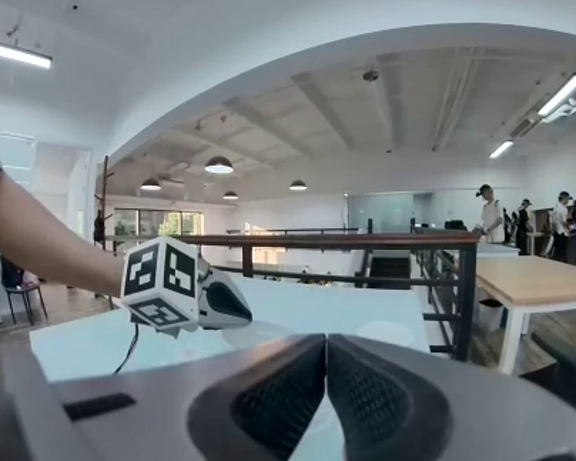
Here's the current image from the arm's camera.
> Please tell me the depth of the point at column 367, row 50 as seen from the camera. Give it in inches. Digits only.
40.4
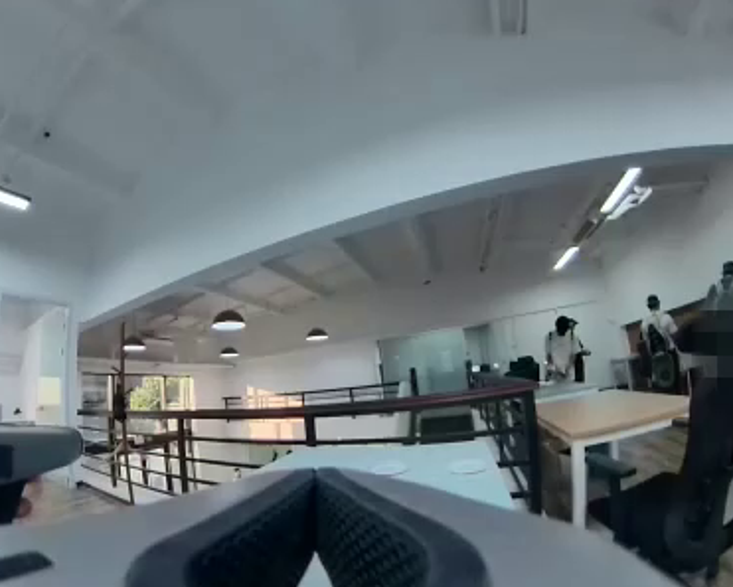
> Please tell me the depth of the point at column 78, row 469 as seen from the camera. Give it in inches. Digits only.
87.3
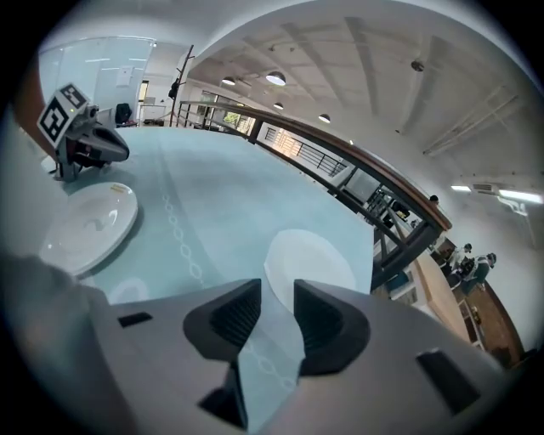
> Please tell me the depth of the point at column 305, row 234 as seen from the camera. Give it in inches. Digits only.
9.4
